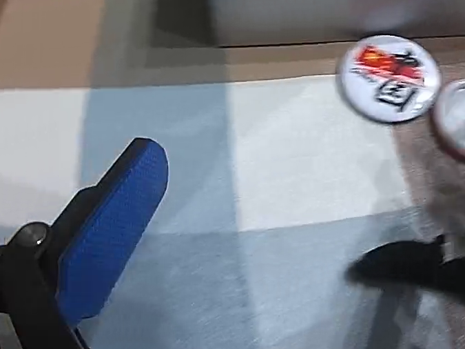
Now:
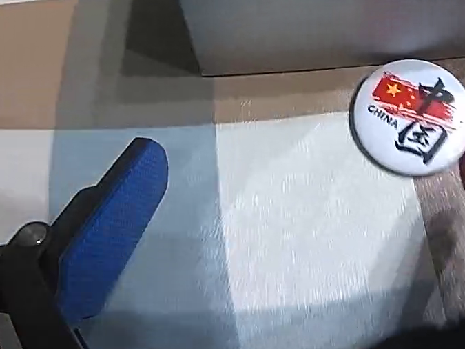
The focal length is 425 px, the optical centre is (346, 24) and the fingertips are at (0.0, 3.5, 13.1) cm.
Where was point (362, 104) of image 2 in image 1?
[347, 66]
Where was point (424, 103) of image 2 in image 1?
[397, 66]
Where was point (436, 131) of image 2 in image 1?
[407, 87]
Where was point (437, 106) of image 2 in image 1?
[409, 69]
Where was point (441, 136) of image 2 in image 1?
[412, 91]
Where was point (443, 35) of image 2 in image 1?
[414, 16]
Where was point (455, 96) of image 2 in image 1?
[423, 62]
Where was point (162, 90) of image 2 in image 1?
[184, 57]
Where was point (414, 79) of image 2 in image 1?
[390, 49]
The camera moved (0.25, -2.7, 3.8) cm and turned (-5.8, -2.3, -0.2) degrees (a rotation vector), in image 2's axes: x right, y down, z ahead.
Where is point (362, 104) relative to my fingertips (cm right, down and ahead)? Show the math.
Same point in image 1: (347, 66)
Lens distortion: small
Corrected for the turn = (347, 66) rotated by (5.8, 2.3, 0.2) degrees = (364, 23)
Shift in y = 23 - 104 = -81 px
Pixels from centre = 23 - 24 = -1 px
Depth = (focal length * move down - pixels from centre * move ahead) / shift = (425 * (-2.7) - (-1) * 3.8) / (-81) = (-1147.5 - (-3.8)) / (-81) = -1143.7 / (-81) = 14.1 cm
Right of the camera = (x - centre x) * depth / focal length = (362 - 346) * 14.1 / 425 = 0.5 cm
Down from the camera = (y - centre y) * depth / focal length = (104 - 24) * 14.1 / 425 = 2.7 cm
Offset = (right, down, depth) - fingertips = (0.5, 2.7, 14.1) - (0.0, 3.5, 13.1) = (0.5, -0.8, 1.0) cm
Between the fingers? maybe
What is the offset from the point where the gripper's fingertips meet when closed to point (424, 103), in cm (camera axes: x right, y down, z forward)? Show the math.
Same point in image 1: (397, 66)
Lens distortion: small
Corrected for the turn = (397, 66) rotated by (5.8, 2.3, 0.2) degrees = (414, 23)
Shift in y = 23 - 103 = -80 px
Pixels from centre = 23 - 24 = -1 px
Depth = (focal length * move down - pixels from centre * move ahead) / shift = (425 * (-2.7) - (-1) * 3.8) / (-80) = (-1147.5 - (-3.8)) / (-80) = -1143.7 / (-80) = 14.3 cm
Right of the camera = (x - centre x) * depth / focal length = (424 - 346) * 14.3 / 425 = 2.6 cm
Down from the camera = (y - centre y) * depth / focal length = (103 - 24) * 14.3 / 425 = 2.7 cm
Offset = (right, down, depth) - fingertips = (2.6, 2.7, 14.3) - (0.0, 3.5, 13.1) = (2.6, -0.8, 1.2) cm
Between the fingers? maybe
